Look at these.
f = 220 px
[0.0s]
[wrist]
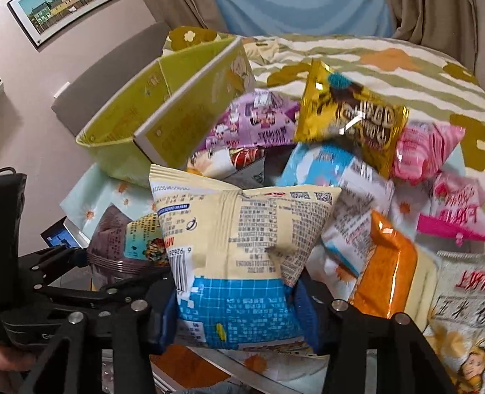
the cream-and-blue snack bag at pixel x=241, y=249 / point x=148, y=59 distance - 159 centimetres
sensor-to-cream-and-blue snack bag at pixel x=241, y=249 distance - 9 centimetres
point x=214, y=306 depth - 8 centimetres
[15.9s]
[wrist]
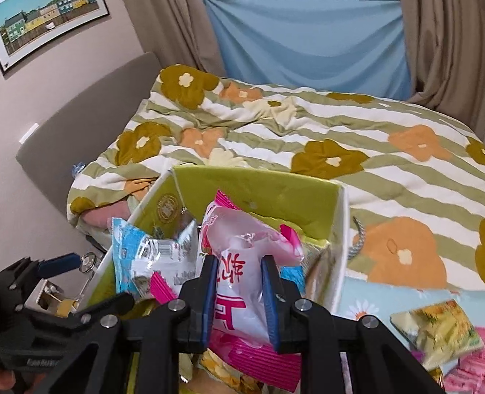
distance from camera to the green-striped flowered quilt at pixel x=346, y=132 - 72 centimetres
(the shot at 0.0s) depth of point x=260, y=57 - 88 centimetres
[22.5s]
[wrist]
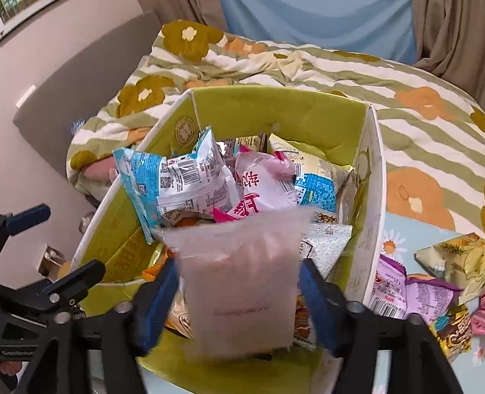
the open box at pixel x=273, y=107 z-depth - 27 centimetres
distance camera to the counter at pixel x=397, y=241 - 23 centimetres
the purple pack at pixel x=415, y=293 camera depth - 13 centimetres
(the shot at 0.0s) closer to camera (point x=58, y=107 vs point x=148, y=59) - point x=58, y=107
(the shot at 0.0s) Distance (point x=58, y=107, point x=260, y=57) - 110 centimetres
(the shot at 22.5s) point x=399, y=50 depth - 81 centimetres
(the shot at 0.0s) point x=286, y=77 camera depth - 72 centimetres
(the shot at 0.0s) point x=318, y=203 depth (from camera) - 11 centimetres
